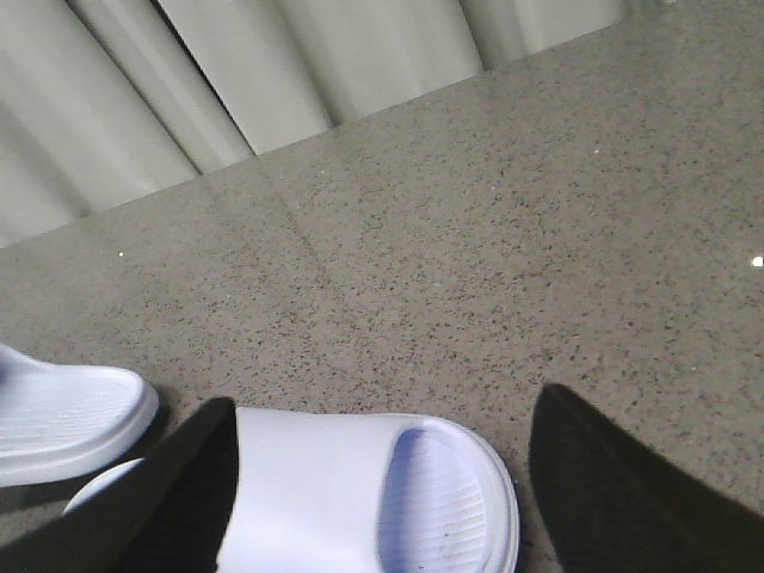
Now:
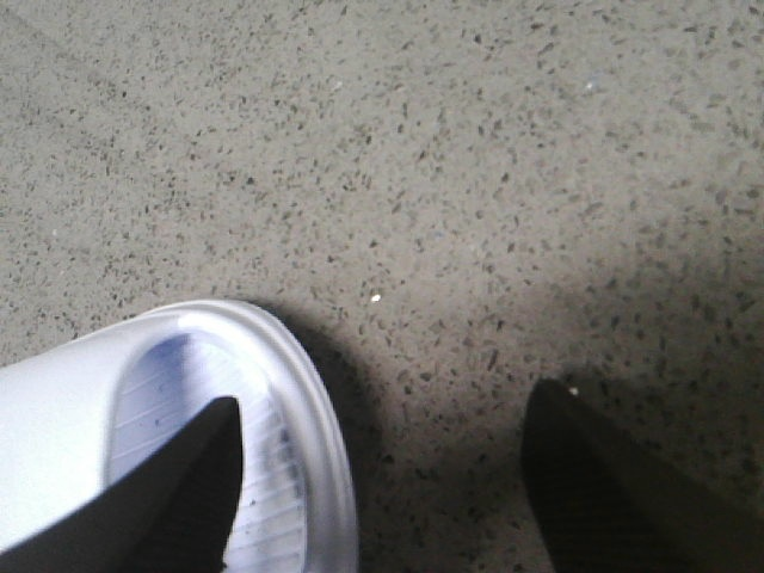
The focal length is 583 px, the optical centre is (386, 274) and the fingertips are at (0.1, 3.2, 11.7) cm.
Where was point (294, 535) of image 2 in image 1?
[476, 551]
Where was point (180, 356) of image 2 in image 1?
[413, 444]
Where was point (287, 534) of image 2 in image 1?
[470, 551]
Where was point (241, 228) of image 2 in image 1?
[455, 386]
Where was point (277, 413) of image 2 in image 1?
[476, 484]
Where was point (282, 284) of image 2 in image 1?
[476, 425]
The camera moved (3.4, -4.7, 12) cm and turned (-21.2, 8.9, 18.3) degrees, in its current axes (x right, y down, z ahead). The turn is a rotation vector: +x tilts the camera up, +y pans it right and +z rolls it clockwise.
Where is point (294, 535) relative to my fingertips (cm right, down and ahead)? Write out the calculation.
Same point in image 1: (476, 551)
Lens distortion: small
Corrected for the turn = (476, 551) rotated by (21.2, -8.9, -18.3) degrees = (423, 294)
Disparity in y = 294 - 535 = -241 px
Pixels from centre = 294 - 274 = 20 px
Depth = (focal length * move down - pixels from centre * move ahead) / disparity = (583 * (-4.7) - 20 * 12) / (-241) = (-2740.1 - 240) / (-241) = -2980.1 / (-241) = 12.4 cm
Right of the camera = (x - centre x) * depth / focal length = (294 - 386) * 12.4 / 583 = -2.0 cm
Down from the camera = (y - centre y) * depth / focal length = (535 - 274) * 12.4 / 583 = 5.6 cm
From the fingertips = (right, down, depth) - fingertips = (-2.0, 5.6, 12.4) - (0.1, 3.2, 11.7) = (-2.1, 2.4, 0.7) cm
Between the fingers? no
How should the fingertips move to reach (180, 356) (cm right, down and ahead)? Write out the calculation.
Same point in image 1: (413, 444)
Lens distortion: small
Corrected for the turn = (413, 444) rotated by (21.2, -8.9, -18.3) degrees = (340, 225)
Disparity in x = 340 - 180 = 160 px
Pixels from centre = 340 - 386 = -46 px
Depth = (focal length * move right - pixels from centre * move ahead) / disparity = (583 * 3.4 - (-46) * 12) / 160 = (1982.2 - (-552)) / 160 = 2534.2 / 160 = 15.8 cm
Right of the camera = (x - centre x) * depth / focal length = (180 - 386) * 15.8 / 583 = -5.6 cm
Down from the camera = (y - centre y) * depth / focal length = (356 - 274) * 15.8 / 583 = 2.2 cm
From the fingertips = (right, down, depth) - fingertips = (-5.6, 2.2, 15.8) - (0.1, 3.2, 11.7) = (-5.7, -1.0, 4.1) cm
Between the fingers? no
